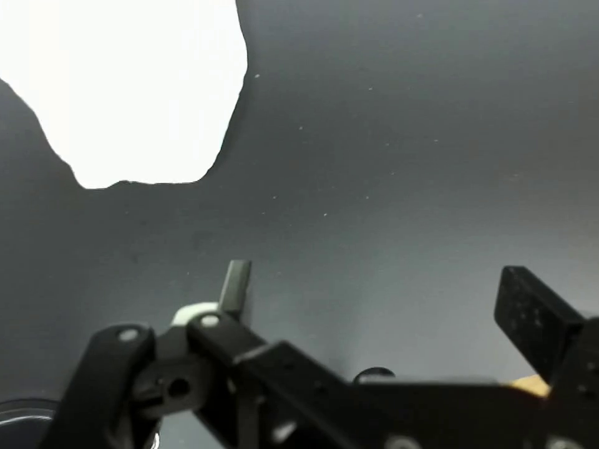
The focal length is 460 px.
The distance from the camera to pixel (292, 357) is 9 cm.
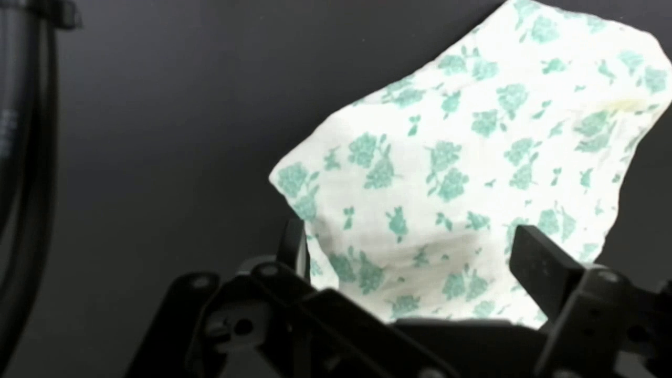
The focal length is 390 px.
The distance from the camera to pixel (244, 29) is 18 cm.
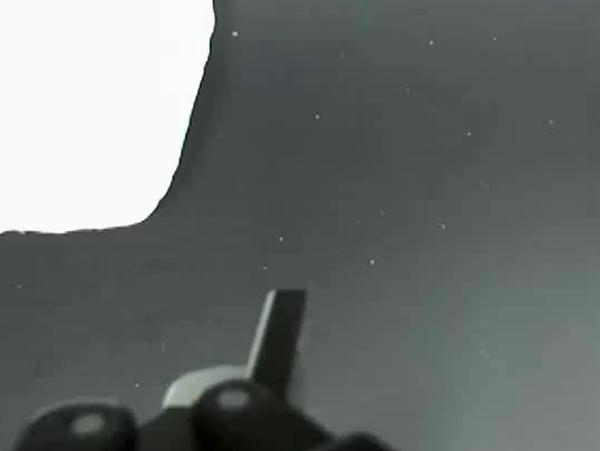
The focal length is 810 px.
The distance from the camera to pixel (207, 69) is 40 cm.
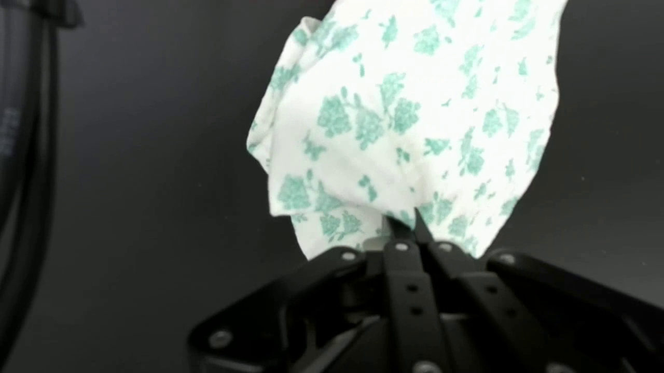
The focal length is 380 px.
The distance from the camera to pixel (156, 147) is 20 cm.
